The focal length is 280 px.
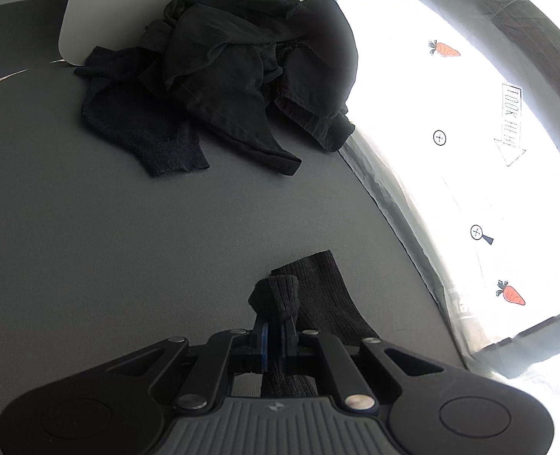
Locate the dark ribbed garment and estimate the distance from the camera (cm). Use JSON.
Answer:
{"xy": [325, 299], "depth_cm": 31.4}

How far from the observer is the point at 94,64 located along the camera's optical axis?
0.981ft

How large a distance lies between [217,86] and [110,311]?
28.8 cm

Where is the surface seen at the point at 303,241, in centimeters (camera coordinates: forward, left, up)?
(35.5, -2.9, -1.7)

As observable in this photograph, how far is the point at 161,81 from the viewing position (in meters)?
0.30

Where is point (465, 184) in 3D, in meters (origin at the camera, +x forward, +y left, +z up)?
(0.441, -0.341, 0.087)

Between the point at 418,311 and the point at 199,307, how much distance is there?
1.213 ft

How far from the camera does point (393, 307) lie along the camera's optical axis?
1.281 ft

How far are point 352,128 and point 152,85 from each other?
37.1cm

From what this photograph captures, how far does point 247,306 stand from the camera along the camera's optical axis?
0.26m

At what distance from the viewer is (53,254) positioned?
0.18m

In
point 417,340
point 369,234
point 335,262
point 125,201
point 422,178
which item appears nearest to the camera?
point 125,201

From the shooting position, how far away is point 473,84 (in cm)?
37.2

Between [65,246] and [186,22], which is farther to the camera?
[186,22]

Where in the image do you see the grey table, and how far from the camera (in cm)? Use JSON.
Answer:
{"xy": [105, 242], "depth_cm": 21.3}

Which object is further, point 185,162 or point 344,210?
point 344,210

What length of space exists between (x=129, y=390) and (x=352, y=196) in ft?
1.56

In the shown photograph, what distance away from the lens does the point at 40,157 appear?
207 mm

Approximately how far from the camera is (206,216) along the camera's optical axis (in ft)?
0.95
